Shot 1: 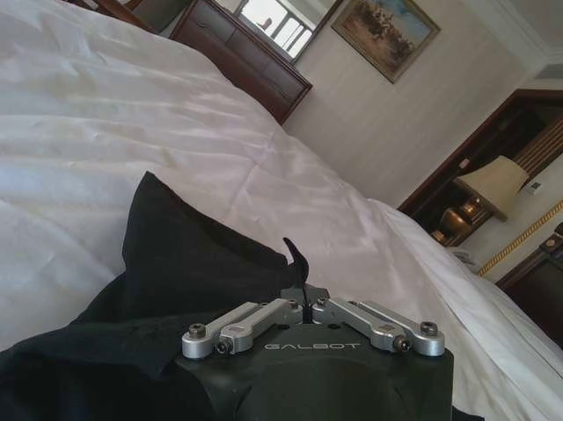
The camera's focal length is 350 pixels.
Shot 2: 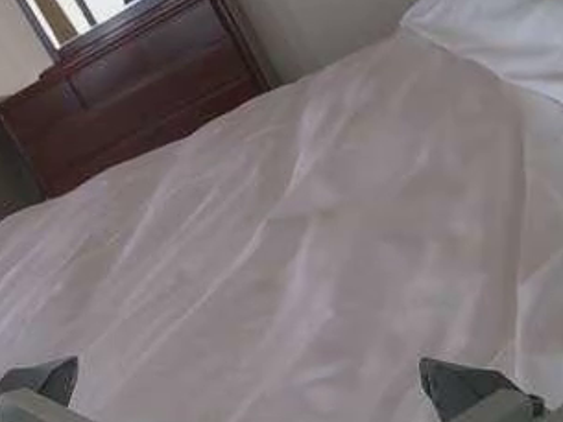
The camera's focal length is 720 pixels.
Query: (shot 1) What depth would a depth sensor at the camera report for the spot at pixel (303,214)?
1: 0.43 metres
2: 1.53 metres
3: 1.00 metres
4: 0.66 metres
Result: 4
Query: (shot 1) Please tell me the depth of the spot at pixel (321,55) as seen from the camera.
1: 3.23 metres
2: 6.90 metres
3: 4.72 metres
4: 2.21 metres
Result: 1
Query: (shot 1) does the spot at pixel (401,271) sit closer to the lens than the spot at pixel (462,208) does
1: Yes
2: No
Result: 1
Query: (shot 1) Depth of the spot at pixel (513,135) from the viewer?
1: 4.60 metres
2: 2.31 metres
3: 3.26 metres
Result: 3
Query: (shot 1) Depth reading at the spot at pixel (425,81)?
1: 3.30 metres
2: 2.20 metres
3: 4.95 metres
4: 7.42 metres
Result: 1
